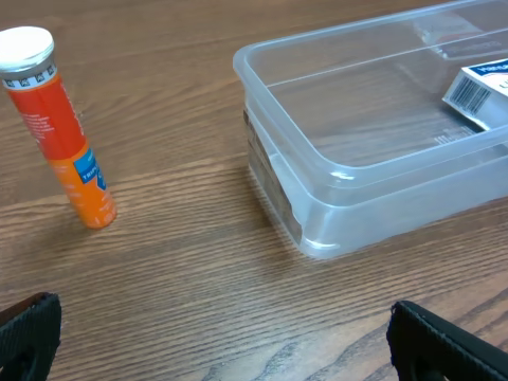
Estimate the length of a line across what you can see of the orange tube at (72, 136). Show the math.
Physical size: about 12.0 cm
Opposite edges: (4, 30), (111, 197)
Size in the image = sqrt((111 - 4)^2 + (197 - 30)^2) = 198 px
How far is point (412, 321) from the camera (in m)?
0.084
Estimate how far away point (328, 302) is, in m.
0.219
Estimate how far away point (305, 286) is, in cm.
22.6
